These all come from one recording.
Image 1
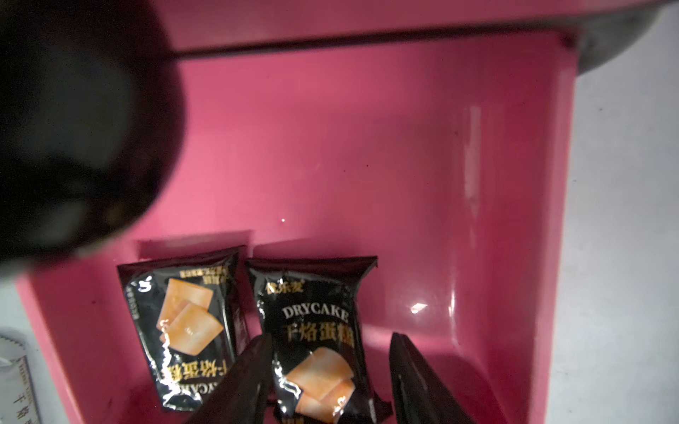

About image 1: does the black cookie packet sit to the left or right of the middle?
left
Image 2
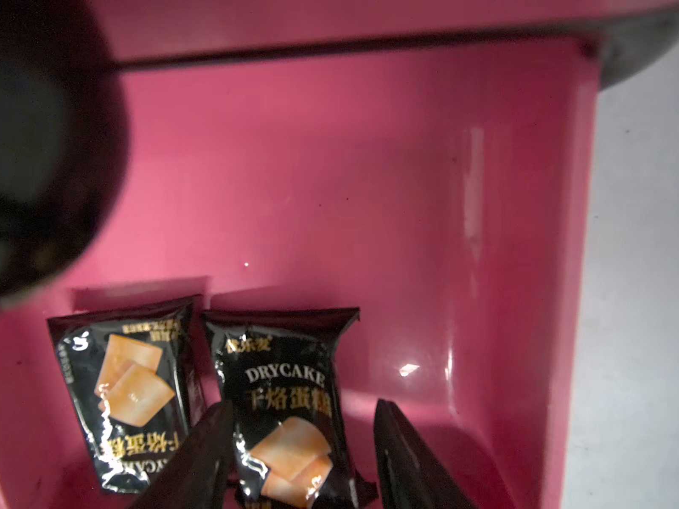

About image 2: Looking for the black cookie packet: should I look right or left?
left
